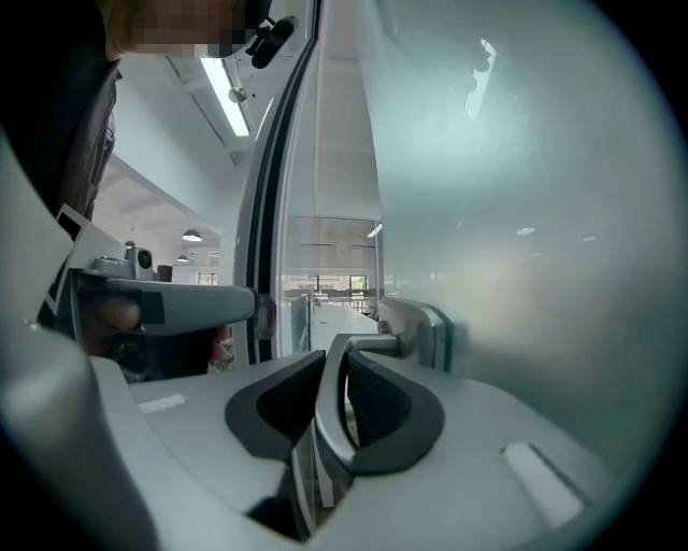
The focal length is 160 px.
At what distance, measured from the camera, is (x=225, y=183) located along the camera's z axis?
271.3 centimetres

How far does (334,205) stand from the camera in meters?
3.270

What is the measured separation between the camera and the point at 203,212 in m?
2.306

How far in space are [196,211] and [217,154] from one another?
121.1cm

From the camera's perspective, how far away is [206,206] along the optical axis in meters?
2.353

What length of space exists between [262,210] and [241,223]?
4.7 cm

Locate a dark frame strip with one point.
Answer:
[267, 182]

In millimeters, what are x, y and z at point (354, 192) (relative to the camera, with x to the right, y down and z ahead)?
(273, -1771, 3327)

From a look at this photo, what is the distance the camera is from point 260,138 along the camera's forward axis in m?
0.277

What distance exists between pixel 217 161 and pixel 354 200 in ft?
9.468

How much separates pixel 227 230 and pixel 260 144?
10.746ft

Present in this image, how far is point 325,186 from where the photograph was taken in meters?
3.242

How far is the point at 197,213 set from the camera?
7.077ft

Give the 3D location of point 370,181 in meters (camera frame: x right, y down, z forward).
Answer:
(0.646, -2.076, 3.361)

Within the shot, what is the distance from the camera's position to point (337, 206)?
10.756ft
